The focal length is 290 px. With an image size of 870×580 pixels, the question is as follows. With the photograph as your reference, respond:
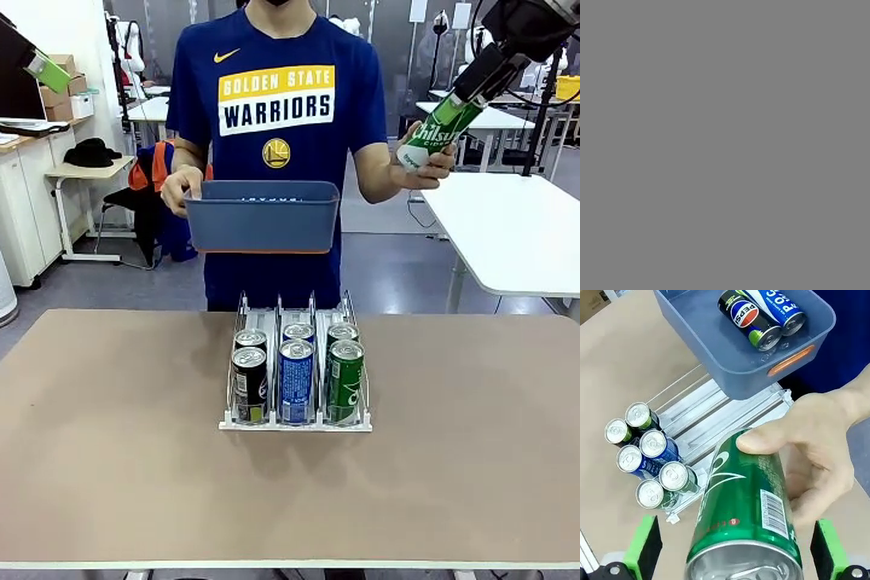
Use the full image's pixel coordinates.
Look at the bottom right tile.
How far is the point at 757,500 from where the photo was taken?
14.6 cm

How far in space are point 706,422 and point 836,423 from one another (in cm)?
43.0

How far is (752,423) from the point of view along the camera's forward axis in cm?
63.7

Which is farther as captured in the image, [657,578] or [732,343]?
[657,578]

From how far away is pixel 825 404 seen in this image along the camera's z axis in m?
0.251

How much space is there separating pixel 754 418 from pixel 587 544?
60.5cm

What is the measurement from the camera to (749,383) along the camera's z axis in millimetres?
381

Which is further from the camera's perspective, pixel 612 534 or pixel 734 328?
pixel 612 534

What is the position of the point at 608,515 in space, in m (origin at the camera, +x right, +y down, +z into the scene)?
(-0.277, 0.189, 0.624)

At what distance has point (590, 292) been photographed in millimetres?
1628

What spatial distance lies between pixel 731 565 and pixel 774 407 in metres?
0.540

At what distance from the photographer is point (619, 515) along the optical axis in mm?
621

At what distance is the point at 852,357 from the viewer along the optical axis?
0.519 m

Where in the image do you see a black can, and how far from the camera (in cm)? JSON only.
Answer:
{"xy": [749, 318], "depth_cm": 41.4}

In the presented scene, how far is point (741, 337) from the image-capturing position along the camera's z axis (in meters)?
0.450

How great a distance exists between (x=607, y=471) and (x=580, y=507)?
0.119m

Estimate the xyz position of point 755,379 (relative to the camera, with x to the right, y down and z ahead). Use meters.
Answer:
(0.041, -0.075, 0.380)

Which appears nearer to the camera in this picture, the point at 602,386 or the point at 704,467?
the point at 704,467
